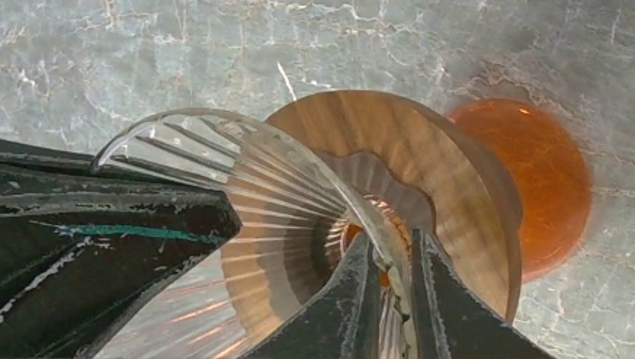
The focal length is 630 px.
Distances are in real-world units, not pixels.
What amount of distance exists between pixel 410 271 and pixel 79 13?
0.41m

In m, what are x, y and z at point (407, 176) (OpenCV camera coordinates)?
(0.025, -0.001, 0.170)

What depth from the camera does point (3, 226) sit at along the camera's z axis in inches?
5.32

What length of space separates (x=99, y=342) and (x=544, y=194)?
0.20 metres

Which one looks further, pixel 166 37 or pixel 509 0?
pixel 166 37

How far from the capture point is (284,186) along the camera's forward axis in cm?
19.5

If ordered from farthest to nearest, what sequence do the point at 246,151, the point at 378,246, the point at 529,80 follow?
the point at 529,80, the point at 246,151, the point at 378,246

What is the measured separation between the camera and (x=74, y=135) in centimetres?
48.2

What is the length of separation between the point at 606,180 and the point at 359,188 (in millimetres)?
152

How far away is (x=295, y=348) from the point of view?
8.3cm

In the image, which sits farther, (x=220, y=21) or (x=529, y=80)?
(x=220, y=21)

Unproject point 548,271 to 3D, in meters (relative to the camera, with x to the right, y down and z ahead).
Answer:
(0.112, 0.044, 0.291)

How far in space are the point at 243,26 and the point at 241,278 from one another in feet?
0.69

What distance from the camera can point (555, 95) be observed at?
10.93 inches

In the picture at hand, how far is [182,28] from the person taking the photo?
407 mm

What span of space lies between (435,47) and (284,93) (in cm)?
9.9

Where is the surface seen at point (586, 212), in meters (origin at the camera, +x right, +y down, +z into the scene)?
(0.124, 0.016, 0.276)

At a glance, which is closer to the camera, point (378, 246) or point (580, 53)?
point (378, 246)

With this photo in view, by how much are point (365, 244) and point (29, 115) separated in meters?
0.45

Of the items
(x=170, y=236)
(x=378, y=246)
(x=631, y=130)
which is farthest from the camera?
(x=631, y=130)

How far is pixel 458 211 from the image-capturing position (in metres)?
0.16

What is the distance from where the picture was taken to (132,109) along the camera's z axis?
1.451 feet

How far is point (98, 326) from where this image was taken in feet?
0.51
